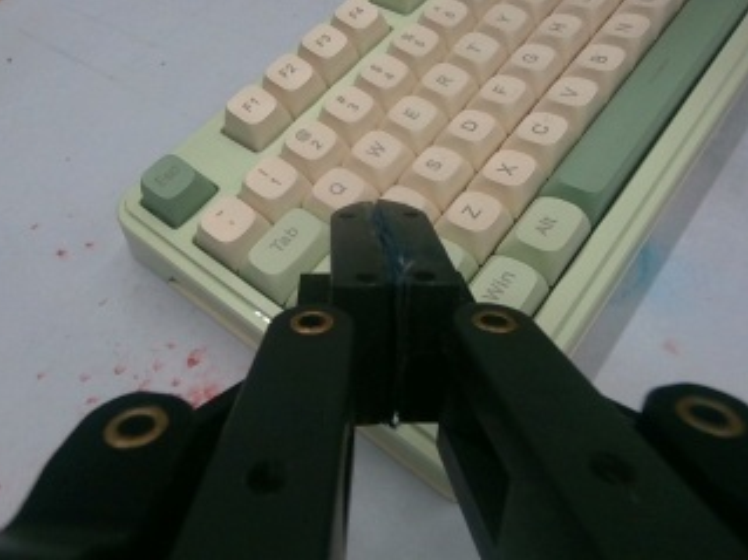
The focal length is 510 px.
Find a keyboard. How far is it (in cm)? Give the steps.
Pixel: (517, 113)
Edges: (144, 174), (683, 174)
Apparent size = 683 - 144 = 539 px
Real size ~ 16.4 cm
Depth = focal length * real size / apparent size = 510 * 16.4 / 539 = 15.5 cm
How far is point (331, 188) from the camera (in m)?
0.15
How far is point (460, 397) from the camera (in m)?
0.08
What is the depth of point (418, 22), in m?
0.18
